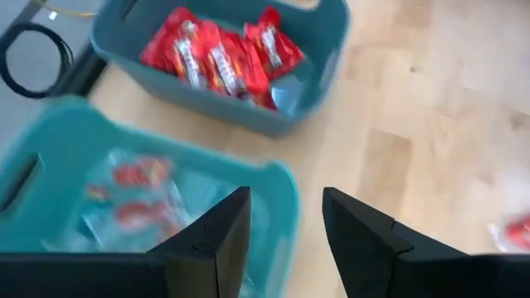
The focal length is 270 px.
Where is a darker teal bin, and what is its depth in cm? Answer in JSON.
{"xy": [129, 20], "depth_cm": 25.1}
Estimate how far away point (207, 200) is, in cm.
25.3
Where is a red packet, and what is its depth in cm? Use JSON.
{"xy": [280, 53], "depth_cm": 28.7}
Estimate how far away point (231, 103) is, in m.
0.21
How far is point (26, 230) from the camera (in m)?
0.20
